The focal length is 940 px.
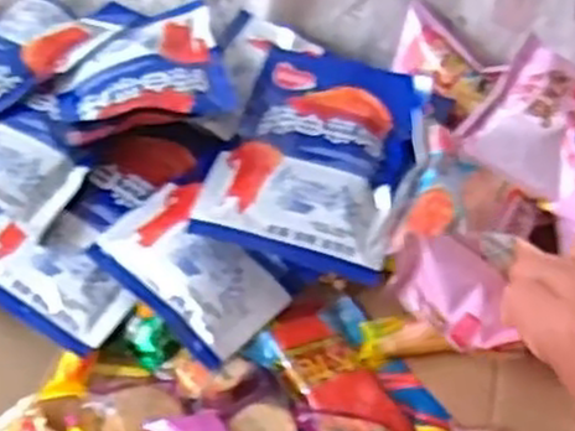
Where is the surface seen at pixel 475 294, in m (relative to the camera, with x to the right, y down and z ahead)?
(0.097, 0.041, 0.484)

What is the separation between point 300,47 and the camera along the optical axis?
0.69 meters

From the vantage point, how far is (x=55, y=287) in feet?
1.89

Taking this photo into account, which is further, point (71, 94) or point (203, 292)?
point (71, 94)

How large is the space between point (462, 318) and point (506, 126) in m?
0.14

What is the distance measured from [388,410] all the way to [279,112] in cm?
21.4

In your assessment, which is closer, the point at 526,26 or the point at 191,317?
the point at 191,317

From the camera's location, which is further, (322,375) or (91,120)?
(91,120)

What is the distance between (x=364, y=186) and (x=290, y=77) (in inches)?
4.59

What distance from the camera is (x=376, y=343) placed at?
571mm

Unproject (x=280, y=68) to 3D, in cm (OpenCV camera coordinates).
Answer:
(-0.5, -10.3, 66.2)

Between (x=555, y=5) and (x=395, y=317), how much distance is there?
248 millimetres

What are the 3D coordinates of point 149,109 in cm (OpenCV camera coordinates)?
(-8.7, -6.7, 59.8)

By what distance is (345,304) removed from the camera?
59.7 cm

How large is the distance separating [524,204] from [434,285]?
0.14 m

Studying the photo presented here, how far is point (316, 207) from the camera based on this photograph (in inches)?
22.44

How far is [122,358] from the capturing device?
568 mm

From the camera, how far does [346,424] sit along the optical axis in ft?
1.65

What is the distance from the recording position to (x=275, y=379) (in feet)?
1.76

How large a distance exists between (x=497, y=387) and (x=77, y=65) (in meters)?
0.36

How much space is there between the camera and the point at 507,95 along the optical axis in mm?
603
